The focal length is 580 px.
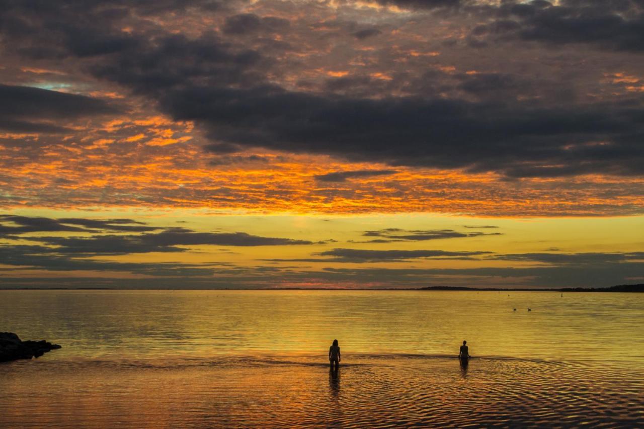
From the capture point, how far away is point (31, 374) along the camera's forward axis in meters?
42.6

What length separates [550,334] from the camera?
3009 inches

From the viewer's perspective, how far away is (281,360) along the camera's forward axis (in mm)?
50625

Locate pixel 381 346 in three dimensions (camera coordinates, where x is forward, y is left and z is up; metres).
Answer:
(61.72, -6.30, -14.05)

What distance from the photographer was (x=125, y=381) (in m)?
38.9

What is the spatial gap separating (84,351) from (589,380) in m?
45.4

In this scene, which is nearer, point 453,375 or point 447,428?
point 447,428

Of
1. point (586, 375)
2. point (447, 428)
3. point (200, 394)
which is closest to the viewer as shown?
point (447, 428)

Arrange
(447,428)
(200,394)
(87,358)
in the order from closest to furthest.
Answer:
(447,428) < (200,394) < (87,358)

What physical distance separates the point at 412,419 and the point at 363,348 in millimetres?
31981

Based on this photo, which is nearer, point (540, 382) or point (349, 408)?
point (349, 408)

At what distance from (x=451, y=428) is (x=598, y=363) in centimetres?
2710

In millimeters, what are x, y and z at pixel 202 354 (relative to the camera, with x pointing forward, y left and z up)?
(55094, 11368, -13306)

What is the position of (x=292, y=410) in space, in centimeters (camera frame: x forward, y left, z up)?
(3031, 154, -1027)

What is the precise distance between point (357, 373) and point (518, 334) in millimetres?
42881

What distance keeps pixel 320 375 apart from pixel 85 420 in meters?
17.8

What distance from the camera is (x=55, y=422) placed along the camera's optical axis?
28016mm

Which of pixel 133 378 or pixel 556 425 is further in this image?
pixel 133 378

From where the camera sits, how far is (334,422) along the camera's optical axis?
2748 cm

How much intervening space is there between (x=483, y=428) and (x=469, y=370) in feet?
59.2

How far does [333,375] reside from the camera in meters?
41.8

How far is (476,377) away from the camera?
40375mm

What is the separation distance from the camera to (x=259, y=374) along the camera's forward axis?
42344mm
